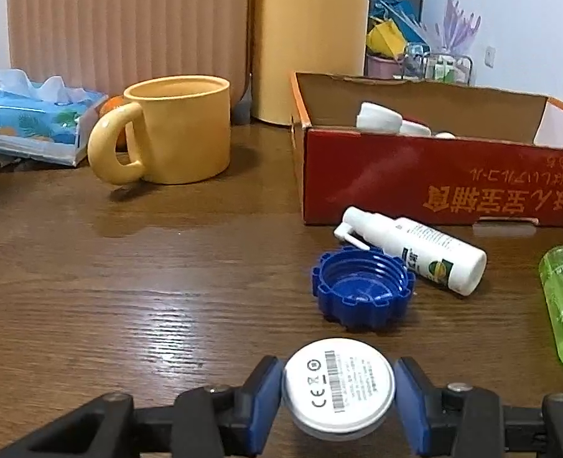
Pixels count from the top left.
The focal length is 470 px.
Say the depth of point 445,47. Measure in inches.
90.3 in
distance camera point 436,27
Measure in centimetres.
243.5 cm
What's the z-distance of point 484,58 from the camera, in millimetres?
1811 mm
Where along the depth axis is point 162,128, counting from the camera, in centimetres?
36.8 cm
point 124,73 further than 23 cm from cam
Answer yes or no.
yes
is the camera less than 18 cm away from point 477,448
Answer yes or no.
yes
